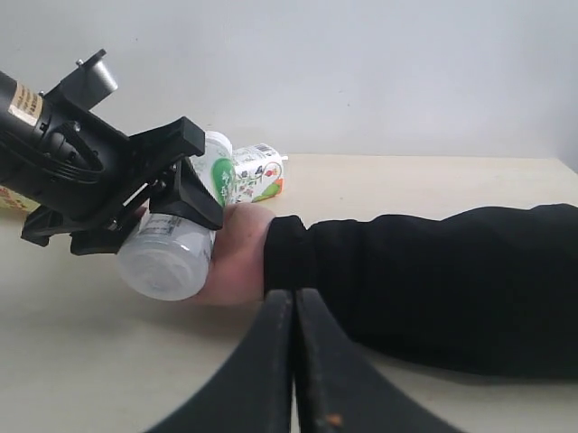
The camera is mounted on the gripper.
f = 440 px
Of point x=407, y=378 and point x=330, y=67, the one in front from the camera's view is point x=407, y=378.
Of point x=176, y=308 and point x=470, y=172, the lower depth value goes to point x=176, y=308.
The straight-line distance between point x=470, y=172 and point x=407, y=378 is 39.5cm.
Point x=100, y=198 appears at a camera distance of 28.1cm.
